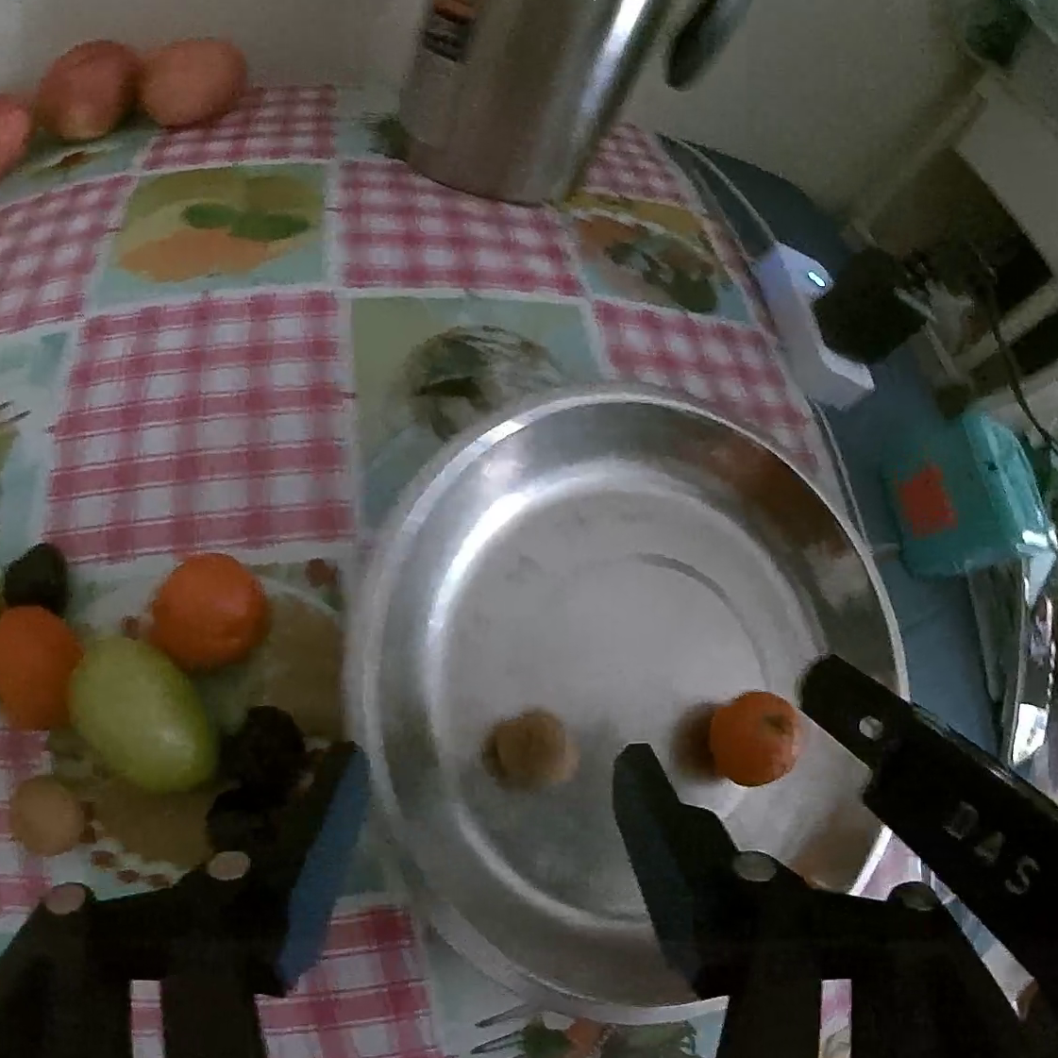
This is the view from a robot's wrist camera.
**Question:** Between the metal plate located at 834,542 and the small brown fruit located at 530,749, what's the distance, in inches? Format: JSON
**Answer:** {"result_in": 6.6}

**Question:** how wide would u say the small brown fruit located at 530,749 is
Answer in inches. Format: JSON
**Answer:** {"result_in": 1.2}

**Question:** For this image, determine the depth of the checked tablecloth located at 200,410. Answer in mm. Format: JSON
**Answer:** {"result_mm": 198}

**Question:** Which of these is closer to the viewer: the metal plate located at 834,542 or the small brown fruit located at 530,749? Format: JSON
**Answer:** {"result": "small brown fruit"}

